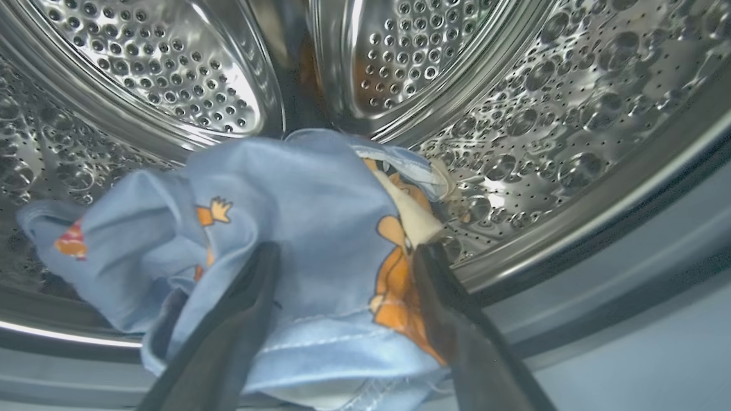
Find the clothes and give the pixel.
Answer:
(303, 202)

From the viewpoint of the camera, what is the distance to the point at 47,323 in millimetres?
139

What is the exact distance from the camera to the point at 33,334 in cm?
13.3

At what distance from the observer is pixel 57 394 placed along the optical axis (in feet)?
0.400

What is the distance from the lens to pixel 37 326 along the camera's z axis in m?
0.137

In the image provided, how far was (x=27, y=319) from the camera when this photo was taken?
0.450 ft

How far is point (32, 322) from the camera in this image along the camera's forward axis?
0.137m

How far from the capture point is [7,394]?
0.381 feet
